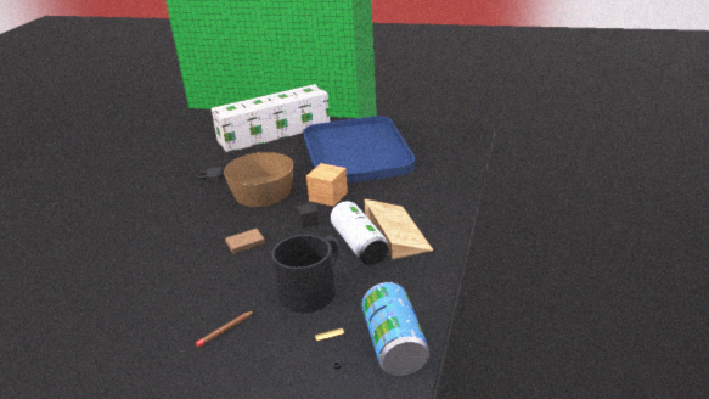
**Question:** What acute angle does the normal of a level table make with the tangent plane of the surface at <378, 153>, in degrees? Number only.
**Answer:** 90

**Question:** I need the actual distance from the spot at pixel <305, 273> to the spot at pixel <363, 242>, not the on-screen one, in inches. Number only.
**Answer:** 5

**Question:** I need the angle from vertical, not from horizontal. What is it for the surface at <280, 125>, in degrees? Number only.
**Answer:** 0

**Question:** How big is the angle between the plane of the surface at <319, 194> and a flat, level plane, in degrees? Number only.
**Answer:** 90

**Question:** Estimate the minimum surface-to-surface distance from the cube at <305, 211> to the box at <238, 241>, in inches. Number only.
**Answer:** 3

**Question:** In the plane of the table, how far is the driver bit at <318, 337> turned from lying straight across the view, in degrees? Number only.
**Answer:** 17

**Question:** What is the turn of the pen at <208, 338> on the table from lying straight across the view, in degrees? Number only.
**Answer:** 44

